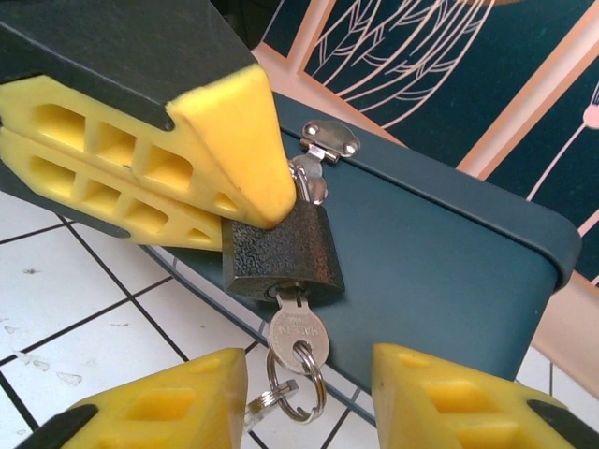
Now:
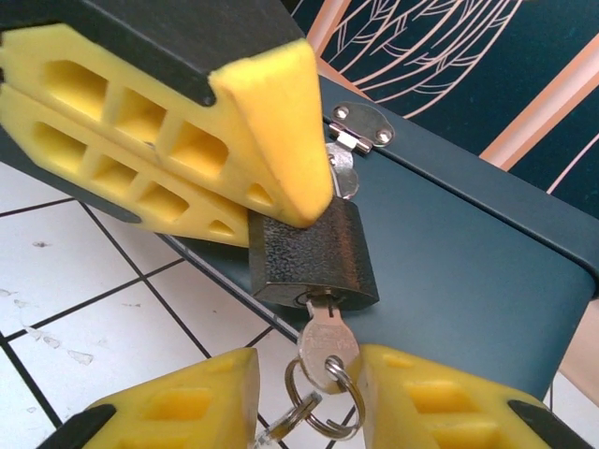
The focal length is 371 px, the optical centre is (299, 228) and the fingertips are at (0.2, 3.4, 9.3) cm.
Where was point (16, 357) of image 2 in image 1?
[6, 382]
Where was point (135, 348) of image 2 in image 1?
[123, 367]
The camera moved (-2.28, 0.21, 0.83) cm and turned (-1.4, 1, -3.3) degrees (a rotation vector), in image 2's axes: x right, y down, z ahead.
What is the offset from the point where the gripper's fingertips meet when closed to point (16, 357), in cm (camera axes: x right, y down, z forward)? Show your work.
Same point in image 1: (6, 382)
Lens distortion: small
With the camera's turn undone = (6, 382) rotated by (1.4, -1, 3.3) degrees = (-10, 356)
Disparity in x = -10 - 16 = -26 px
Pixels from centre = -10 - 299 = -309 px
Depth = (focal length * move right - pixels from centre * move ahead) / disparity = (371 * (-2.28) - (-309) * 0.83) / (-26) = (-845.88 - (-256.47)) / (-26) = -589.41 / (-26) = 22.7 cm
Right of the camera ≈ -17.5 cm
Down from the camera ≈ 8.0 cm
Offset = (right, down, depth) - fingertips = (-17.5, 8.0, 22.7) - (0.2, 3.4, 9.3) = (-17.7, 4.6, 13.4) cm
If I closed now, would that point be between the fingertips? no
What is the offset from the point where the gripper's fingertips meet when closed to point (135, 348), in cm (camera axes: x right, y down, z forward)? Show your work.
Same point in image 1: (123, 367)
Lens distortion: small
With the camera's turn undone = (123, 367) rotated by (1.4, -1, 3.3) degrees = (109, 347)
Disparity in x = 109 - 135 = -26 px
Pixels from centre = 109 - 299 = -190 px
Depth = (focal length * move right - pixels from centre * move ahead) / disparity = (371 * (-2.28) - (-190) * 0.83) / (-26) = (-845.88 - (-157.7)) / (-26) = -688.18 / (-26) = 26.5 cm
Right of the camera ≈ -11.8 cm
Down from the camera ≈ 8.7 cm
Offset = (right, down, depth) - fingertips = (-11.8, 8.7, 26.5) - (0.2, 3.4, 9.3) = (-12.0, 5.3, 17.2) cm
If I closed now, would that point be between the fingertips? no
